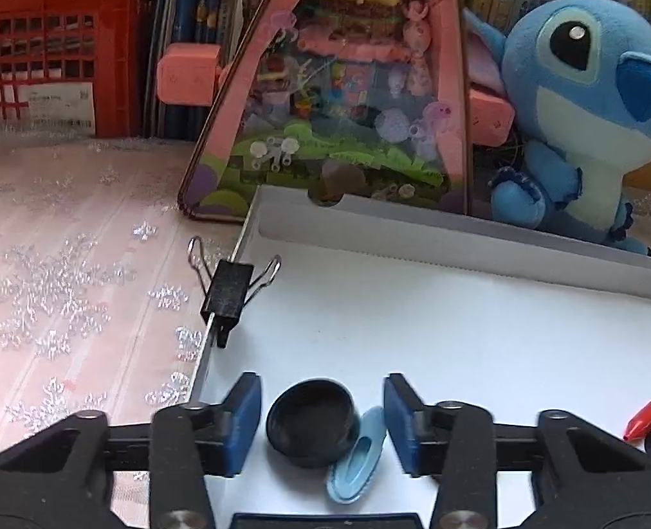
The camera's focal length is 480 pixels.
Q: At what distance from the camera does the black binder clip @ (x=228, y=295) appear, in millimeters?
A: I'd estimate 189 millimeters.
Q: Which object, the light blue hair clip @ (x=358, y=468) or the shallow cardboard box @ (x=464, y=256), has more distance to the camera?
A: The shallow cardboard box is more distant.
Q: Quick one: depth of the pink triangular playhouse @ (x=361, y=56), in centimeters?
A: It's about 25.4 centimeters away.
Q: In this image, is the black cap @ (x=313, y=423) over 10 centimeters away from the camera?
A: yes
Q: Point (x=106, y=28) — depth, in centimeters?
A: Roughly 29.0 centimeters from the viewpoint.
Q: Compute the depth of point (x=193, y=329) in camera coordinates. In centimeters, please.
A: 21.6 centimeters from the camera.
